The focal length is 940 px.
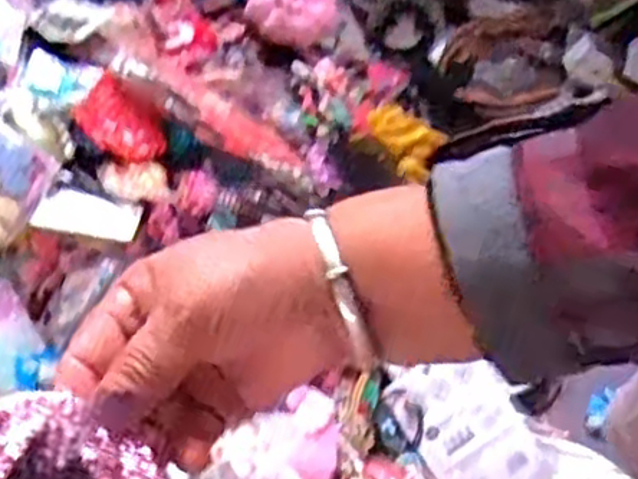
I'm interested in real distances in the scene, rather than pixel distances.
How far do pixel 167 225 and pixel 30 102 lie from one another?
0.506 feet

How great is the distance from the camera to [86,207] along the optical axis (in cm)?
79.2

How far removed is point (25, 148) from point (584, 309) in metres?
0.575

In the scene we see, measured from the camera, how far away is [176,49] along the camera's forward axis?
93.5cm

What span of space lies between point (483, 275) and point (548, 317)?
3.0 centimetres

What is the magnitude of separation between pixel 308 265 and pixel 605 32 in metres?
0.764

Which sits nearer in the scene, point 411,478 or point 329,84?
point 411,478

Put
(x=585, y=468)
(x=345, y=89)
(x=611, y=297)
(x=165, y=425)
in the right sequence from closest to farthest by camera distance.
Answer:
(x=611, y=297)
(x=165, y=425)
(x=585, y=468)
(x=345, y=89)

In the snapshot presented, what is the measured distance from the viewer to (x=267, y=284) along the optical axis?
0.342 metres

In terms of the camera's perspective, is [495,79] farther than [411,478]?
Yes

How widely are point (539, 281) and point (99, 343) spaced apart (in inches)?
6.43

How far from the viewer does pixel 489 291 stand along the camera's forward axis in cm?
33.7

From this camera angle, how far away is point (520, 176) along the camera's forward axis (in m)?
0.341

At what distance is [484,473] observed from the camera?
79.0cm

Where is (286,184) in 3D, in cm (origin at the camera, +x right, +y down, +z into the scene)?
(-3.0, -5.1, 88.3)

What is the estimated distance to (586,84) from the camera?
980mm

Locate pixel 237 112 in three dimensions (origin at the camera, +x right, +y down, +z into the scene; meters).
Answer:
(-0.076, -0.119, 0.886)

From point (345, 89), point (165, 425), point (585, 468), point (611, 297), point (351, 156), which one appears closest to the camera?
point (611, 297)

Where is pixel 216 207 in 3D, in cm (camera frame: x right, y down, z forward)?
(-9.1, -2.8, 84.2)

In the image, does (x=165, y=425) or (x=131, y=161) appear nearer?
(x=165, y=425)

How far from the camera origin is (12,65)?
828 millimetres

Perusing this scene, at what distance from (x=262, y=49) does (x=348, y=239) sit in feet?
2.312

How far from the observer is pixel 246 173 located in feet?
2.849
